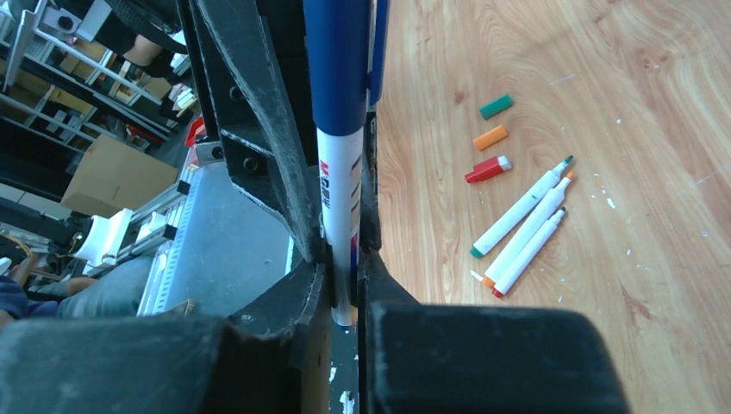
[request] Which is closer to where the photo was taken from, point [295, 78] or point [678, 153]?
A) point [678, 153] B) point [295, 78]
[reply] B) point [295, 78]
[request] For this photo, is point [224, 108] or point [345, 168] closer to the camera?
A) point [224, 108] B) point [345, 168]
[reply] B) point [345, 168]
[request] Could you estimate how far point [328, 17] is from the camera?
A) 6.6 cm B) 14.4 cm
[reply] A) 6.6 cm
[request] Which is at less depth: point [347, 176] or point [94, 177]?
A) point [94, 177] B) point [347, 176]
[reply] B) point [347, 176]
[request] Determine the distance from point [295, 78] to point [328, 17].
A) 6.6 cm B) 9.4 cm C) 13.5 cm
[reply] B) 9.4 cm
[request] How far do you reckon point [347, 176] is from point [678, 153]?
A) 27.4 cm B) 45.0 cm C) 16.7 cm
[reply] A) 27.4 cm
